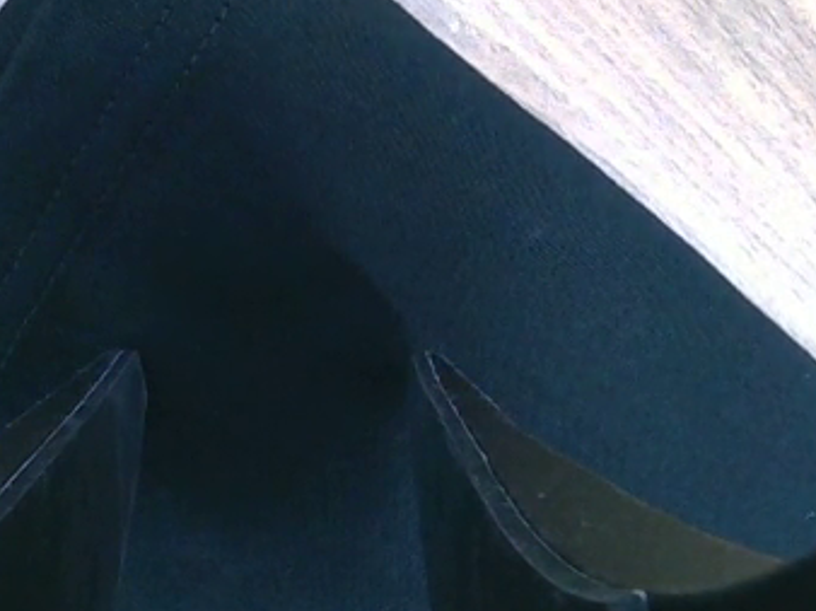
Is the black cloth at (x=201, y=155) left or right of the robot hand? Left.
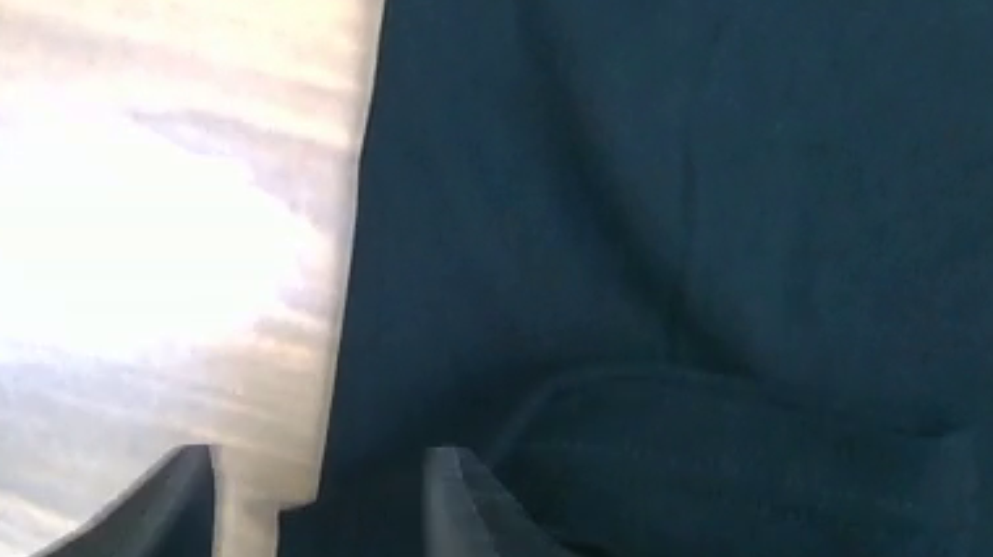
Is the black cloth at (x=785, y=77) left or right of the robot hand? Right.
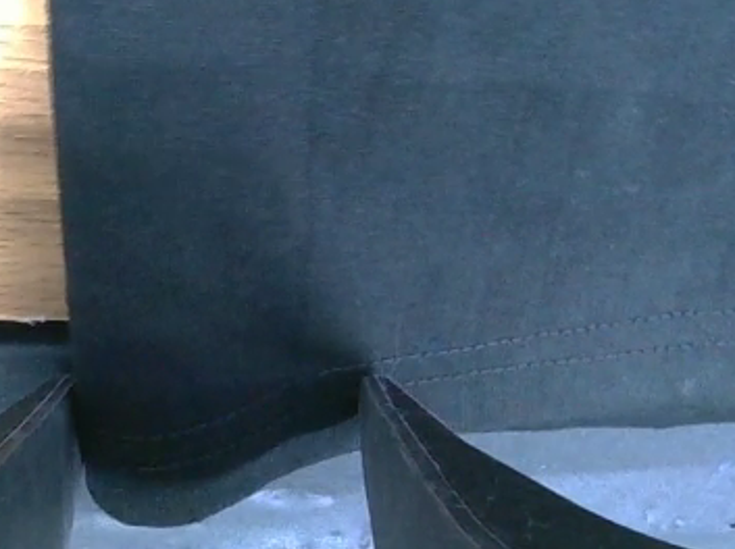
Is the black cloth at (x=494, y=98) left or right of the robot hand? Right.
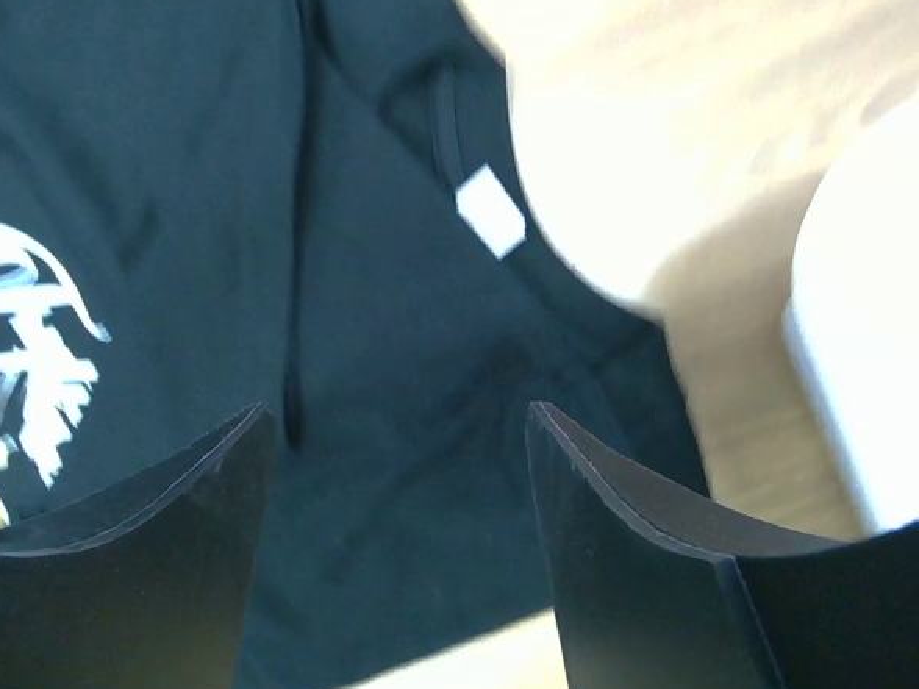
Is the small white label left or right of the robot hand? Right.
